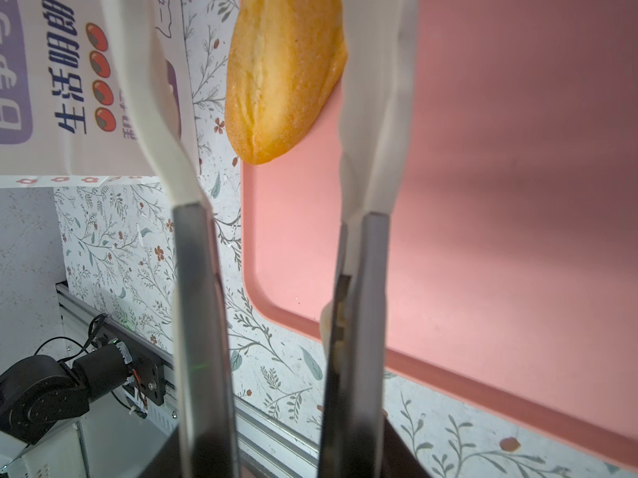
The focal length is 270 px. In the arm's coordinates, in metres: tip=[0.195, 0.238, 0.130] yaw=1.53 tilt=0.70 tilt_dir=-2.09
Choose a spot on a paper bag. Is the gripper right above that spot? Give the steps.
Paper bag: at (8, 95)
Going straight down, the gripper lands at: (380, 287)
Error right in the image ≈ -0.172 m
Error up in the image ≈ 0.113 m
Image right, in the arm's axes = (cos(yaw), sin(yaw)) = (cos(1.53), sin(1.53)) = (0.041, 0.999)
Image up, in the arm's axes = (-sin(yaw), cos(yaw)) = (-0.999, 0.041)
Move = error right × image right + error up × image up = -0.172 × (0.041, 0.999) + 0.113 × (-0.999, 0.041) = (-0.120, -0.167) m
Target = tip + move = (0.195, 0.238) + (-0.120, -0.167) = (0.075, 0.071) m
Length of the move = √((-0.120)² + (-0.167)²) = 0.206 m
Lined up (within 0.02 m)? 0.206 ≥ 0.02, so no
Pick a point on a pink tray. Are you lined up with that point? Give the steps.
Pink tray: at (505, 215)
Going straight down, the gripper lands at: (380, 287)
Error right in the image ≈ 0.062 m
Error up in the image ≈ 0.051 m
Image right, in the arm's axes = (cos(yaw), sin(yaw)) = (cos(1.53), sin(1.53)) = (0.041, 0.999)
Image up, in the arm's axes = (-sin(yaw), cos(yaw)) = (-0.999, 0.041)
Move = error right × image right + error up × image up = 0.062 × (0.041, 0.999) + 0.051 × (-0.999, 0.041) = (-0.048, 0.064) m
Target = tip + move = (0.195, 0.238) + (-0.048, 0.064) = (0.147, 0.302) m
Length of the move = √((-0.048)² + 0.064²) = 0.080 m
Lined up (within 0.02 m)? 0.080 ≥ 0.02, so no
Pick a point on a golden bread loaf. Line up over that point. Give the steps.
Golden bread loaf: at (278, 83)
Going straight down, the gripper lands at: (380, 287)
Error right in the image ≈ -0.051 m
Error up in the image ≈ 0.120 m
Image right, in the arm's axes = (cos(yaw), sin(yaw)) = (cos(1.53), sin(1.53)) = (0.041, 0.999)
Image up, in the arm's axes = (-sin(yaw), cos(yaw)) = (-0.999, 0.041)
Move = error right × image right + error up × image up = -0.051 × (0.041, 0.999) + 0.120 × (-0.999, 0.041) = (-0.122, -0.046) m
Target = tip + move = (0.195, 0.238) + (-0.122, -0.046) = (0.073, 0.192) m
Length of the move = √((-0.122)² + (-0.046)²) = 0.130 m
Already lined up (within 0.02 m)? 0.130 ≥ 0.02, so no
